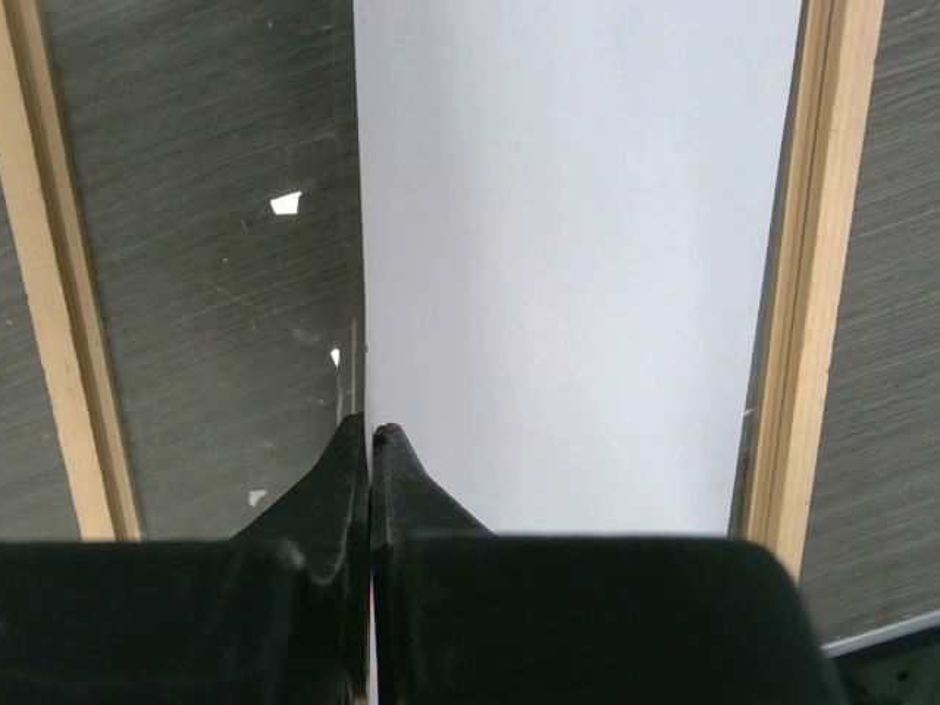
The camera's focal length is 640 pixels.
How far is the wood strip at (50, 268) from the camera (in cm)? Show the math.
Physical size ≈ 2.5 cm
Endpoints: (22, 275), (89, 260)
Size in pixels = √((89 - 22)² + (275 - 260)²) = 69 px
Distance from the camera = focal length × physical size / size in pixels = 640 × 2.5 / 69 = 23.2 cm
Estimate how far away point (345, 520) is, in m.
0.088
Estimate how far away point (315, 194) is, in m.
0.261
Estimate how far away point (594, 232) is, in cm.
27.1
